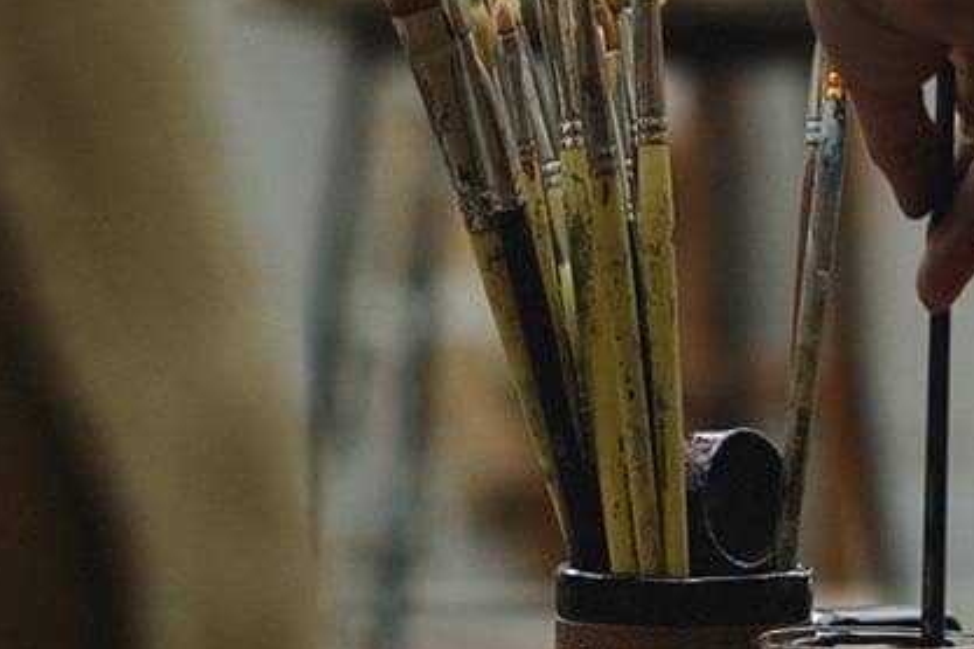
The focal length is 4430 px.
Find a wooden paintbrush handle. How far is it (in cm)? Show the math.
Location: (664, 349)
Edges: (650, 148), (678, 573)
Span in pixels = sqrt((678 - 650)**2 + (573 - 148)**2) = 426 px
Actual span ~ 13.8 cm
Distance from the camera = focal length * actual span / span in pixels = 4430 * 13.8 / 426 = 143.5 cm
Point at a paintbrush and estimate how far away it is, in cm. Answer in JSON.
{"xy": [935, 540], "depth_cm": 141.5}
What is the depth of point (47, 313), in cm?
99.8
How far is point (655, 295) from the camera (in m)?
1.441
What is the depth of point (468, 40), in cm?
139.7
